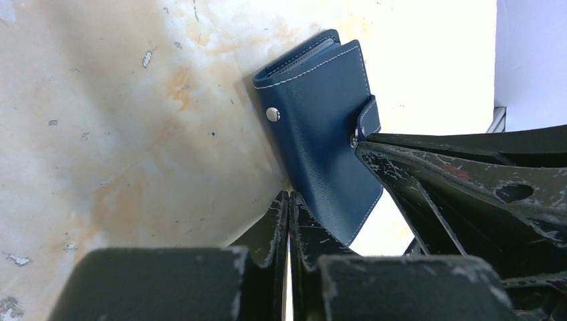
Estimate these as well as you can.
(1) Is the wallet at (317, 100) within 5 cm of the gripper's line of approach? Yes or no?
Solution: yes
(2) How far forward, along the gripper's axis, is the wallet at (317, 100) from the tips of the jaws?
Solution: Only counting the approach direction, the wallet at (317, 100) is forward of the fingertip plane by 3.3 cm.
